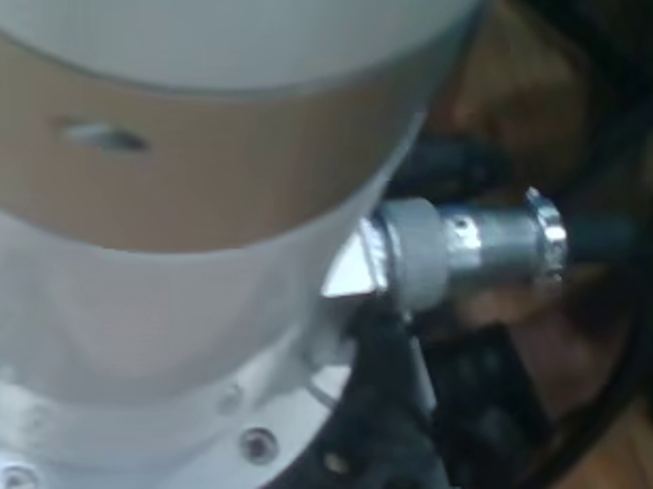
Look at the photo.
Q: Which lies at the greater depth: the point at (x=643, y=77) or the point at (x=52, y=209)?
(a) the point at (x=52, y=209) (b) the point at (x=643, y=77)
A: (b)
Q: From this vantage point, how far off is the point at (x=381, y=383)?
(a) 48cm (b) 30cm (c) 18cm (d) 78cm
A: (b)
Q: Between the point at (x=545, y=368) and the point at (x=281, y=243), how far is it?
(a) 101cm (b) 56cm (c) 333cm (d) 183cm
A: (a)
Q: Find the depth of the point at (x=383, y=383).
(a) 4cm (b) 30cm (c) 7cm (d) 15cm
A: (b)
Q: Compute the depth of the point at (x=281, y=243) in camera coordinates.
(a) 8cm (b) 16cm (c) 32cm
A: (b)
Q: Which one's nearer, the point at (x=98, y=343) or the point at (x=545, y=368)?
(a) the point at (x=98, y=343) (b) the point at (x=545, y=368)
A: (a)
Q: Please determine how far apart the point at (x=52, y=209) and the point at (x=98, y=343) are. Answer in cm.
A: 3cm
